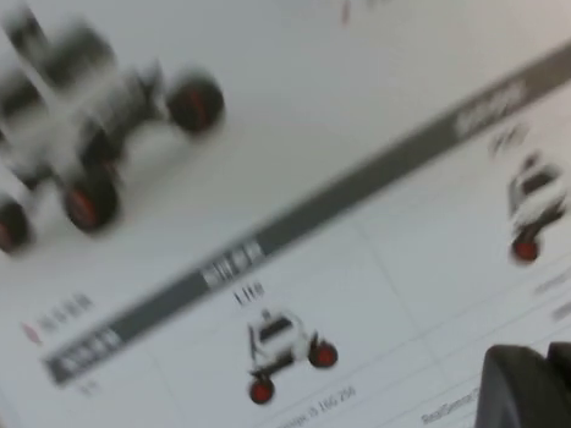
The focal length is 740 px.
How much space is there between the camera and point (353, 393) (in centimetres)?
20.7

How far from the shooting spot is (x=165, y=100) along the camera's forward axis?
0.221 metres

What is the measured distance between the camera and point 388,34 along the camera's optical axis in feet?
0.689

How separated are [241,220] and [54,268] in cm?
6.2

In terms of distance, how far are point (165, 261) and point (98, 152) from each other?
4.0 cm

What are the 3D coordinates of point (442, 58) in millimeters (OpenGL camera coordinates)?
(43, 43, -208)

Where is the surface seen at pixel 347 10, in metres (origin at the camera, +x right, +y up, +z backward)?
(0.018, 0.058, -0.212)

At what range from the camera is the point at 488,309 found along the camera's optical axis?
0.663ft

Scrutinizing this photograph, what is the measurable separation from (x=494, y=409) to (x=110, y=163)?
150mm

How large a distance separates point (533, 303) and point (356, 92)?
0.245ft

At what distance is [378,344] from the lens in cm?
20.6

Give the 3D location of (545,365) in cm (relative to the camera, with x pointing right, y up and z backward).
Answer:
(3.6, -2.1, -10.4)

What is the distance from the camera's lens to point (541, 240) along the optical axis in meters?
0.201

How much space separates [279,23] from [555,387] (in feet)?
0.482

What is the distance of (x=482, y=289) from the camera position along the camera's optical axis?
202mm

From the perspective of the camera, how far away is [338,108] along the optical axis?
0.693 ft

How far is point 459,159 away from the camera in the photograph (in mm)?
205

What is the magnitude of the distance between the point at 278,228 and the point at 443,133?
0.173 ft
